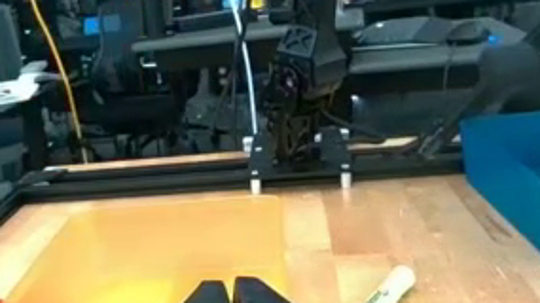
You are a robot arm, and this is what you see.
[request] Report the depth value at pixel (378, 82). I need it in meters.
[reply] Roughly 1.224m.
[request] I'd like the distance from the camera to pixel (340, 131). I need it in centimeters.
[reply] Approximately 79.9cm.
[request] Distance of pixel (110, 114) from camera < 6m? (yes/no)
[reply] yes
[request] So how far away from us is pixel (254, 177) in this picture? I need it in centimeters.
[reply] About 76.9cm.
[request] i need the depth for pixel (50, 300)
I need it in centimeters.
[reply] The depth is 45.4cm.
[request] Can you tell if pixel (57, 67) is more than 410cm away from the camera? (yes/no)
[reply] no
